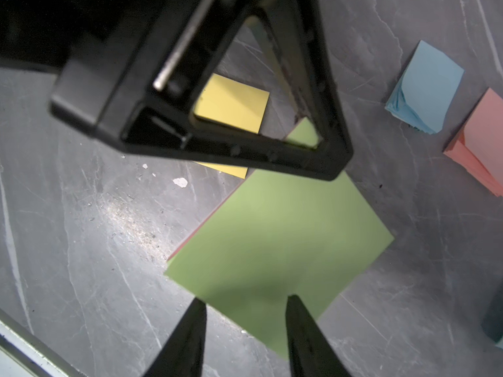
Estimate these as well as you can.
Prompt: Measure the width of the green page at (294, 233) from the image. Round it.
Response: 0.07 meters

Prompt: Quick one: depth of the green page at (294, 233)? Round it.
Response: 0.09 meters

